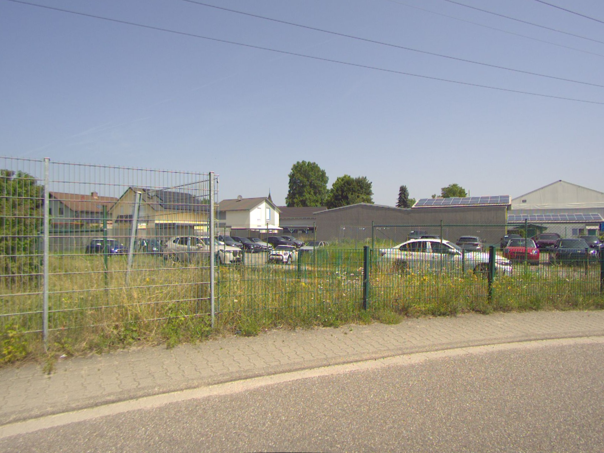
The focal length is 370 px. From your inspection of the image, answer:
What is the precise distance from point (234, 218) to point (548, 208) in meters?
58.5

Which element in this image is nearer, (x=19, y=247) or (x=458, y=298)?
(x=458, y=298)

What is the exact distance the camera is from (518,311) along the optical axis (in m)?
6.41

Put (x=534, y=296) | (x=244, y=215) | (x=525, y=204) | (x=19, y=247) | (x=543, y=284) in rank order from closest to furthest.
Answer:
(x=534, y=296), (x=543, y=284), (x=19, y=247), (x=244, y=215), (x=525, y=204)

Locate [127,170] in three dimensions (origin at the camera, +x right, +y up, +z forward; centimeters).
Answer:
(-214, 66, 447)

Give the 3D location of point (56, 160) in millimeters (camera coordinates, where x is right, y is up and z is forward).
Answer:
(-2755, 713, 4071)

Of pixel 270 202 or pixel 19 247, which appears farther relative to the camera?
pixel 270 202

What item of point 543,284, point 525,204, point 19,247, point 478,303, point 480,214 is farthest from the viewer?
point 525,204

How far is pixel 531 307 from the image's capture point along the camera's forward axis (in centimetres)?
676

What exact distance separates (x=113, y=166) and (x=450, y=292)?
220 inches

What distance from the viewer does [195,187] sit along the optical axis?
16.3 ft

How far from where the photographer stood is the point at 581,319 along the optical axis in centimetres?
600

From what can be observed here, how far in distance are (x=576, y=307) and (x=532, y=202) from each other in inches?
3037

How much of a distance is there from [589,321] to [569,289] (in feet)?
4.80

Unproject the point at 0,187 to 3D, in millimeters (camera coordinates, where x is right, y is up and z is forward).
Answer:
(-8406, 1058, 10036)

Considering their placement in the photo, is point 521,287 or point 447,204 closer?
point 521,287

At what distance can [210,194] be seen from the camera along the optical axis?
16.4ft

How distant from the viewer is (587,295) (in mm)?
7118

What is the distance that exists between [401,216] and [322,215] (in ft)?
35.6

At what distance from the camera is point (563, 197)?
70915 mm

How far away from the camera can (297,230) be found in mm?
58913

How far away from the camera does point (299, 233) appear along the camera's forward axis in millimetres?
53756

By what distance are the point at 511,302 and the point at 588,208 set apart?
78822 millimetres
